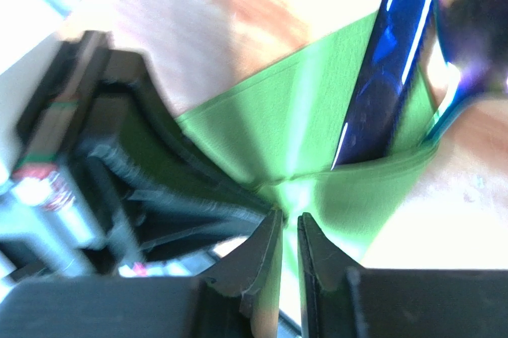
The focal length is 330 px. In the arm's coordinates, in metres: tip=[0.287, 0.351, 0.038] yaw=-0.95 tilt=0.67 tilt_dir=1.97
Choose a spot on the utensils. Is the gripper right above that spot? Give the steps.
Utensils: pixel (384, 82)
Going straight down, the gripper lands at: (309, 195)
Error right in the image ≈ 0.026 m
Error up in the image ≈ 0.067 m
Image right, in the arm's axes = (cos(yaw), sin(yaw)) = (cos(-0.95), sin(-0.95)) = (0.582, -0.813)
Image up, in the arm's axes = (-sin(yaw), cos(yaw)) = (0.813, 0.582)
Move = error right × image right + error up × image up = 0.026 × (0.582, -0.813) + 0.067 × (0.813, 0.582) = (0.070, 0.018) m
Target = tip + move = (0.287, 0.351) + (0.070, 0.018) = (0.357, 0.369) m
Distance to move = √(0.070² + 0.018²) = 0.072 m
Lined up (within 0.02 m)? 0.072 ≥ 0.02, so no
